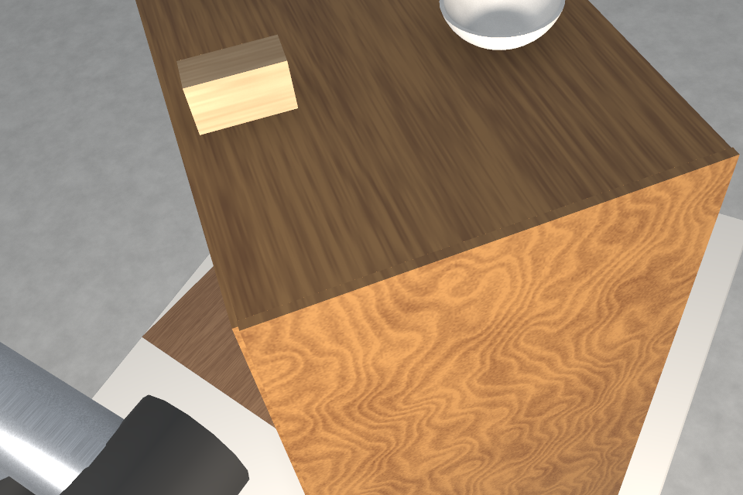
The bowl seen at (x=501, y=21) lies at roughly 56.7 cm from the camera.
The point at (x=680, y=346) lies at roughly 101.8 cm from the camera.
The block seen at (x=237, y=84) lies at roughly 50.9 cm from the camera.
